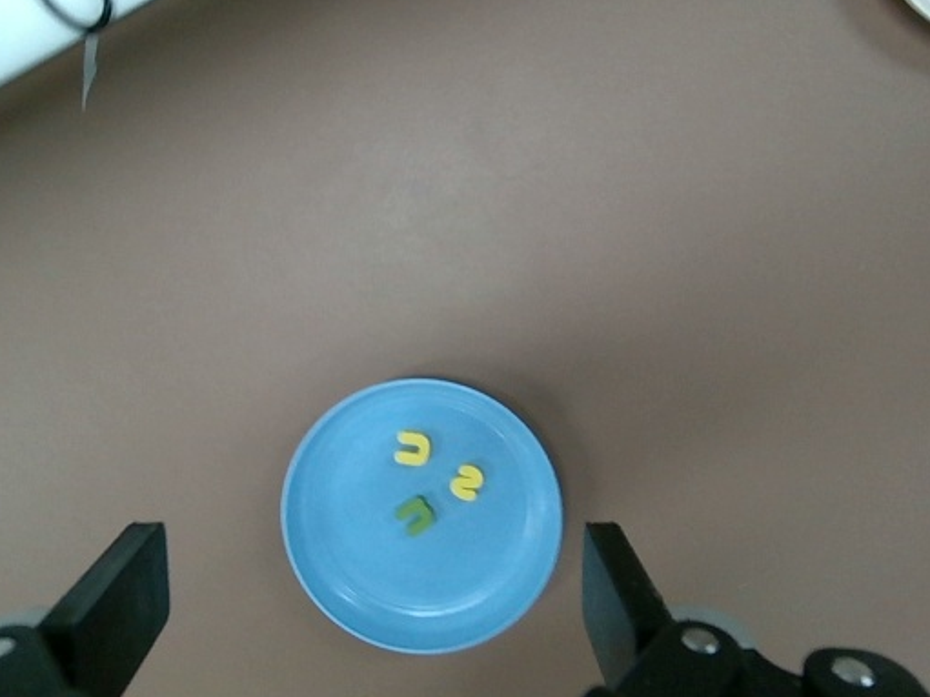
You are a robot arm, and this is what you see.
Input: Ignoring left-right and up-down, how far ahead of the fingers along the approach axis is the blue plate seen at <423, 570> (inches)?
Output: 13.1
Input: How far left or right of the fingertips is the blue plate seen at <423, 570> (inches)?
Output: right 0.4
